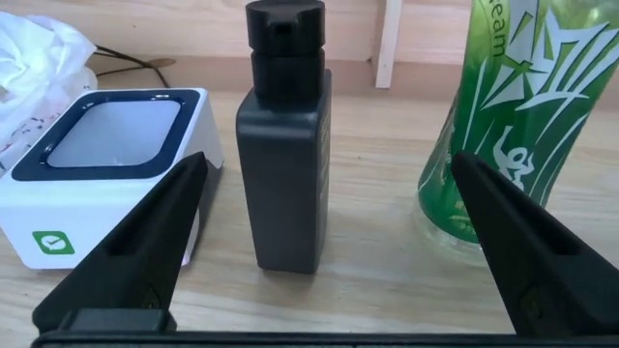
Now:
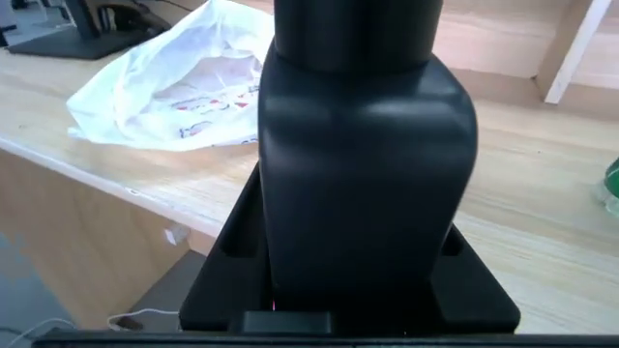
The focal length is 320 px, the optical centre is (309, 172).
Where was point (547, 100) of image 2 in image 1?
[378, 85]
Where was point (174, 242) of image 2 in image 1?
hidden
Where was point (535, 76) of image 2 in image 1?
[370, 58]
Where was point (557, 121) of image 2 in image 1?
[386, 110]
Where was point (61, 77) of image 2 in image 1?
out of view
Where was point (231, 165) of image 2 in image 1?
out of view
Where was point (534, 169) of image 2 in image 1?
[350, 185]
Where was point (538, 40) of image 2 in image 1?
[362, 17]
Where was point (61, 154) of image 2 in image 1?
out of view
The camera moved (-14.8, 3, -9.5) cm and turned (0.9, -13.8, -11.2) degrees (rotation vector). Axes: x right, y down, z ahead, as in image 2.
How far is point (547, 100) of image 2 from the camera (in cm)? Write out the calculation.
In image 1: (378, 85)
Lens distortion: small
Without the rotation = (378, 85) rotated by (-0.9, 13.8, 11.2) degrees = (481, 107)
Parallax in x = 481 - 547 = -66 px
Pixels from centre = 481 - 309 = 172 px
Depth = (focal length * move right - pixels from centre * move ahead) / parallax = (320 * (-14.8) - 172 * (-9.5)) / (-66) = (-4736 - (-1634)) / (-66) = -3102 / (-66) = 47.0 cm
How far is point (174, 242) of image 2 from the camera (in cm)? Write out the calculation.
In image 1: hidden, so can't triangulate
Estimated depth ≈ 129.7 cm
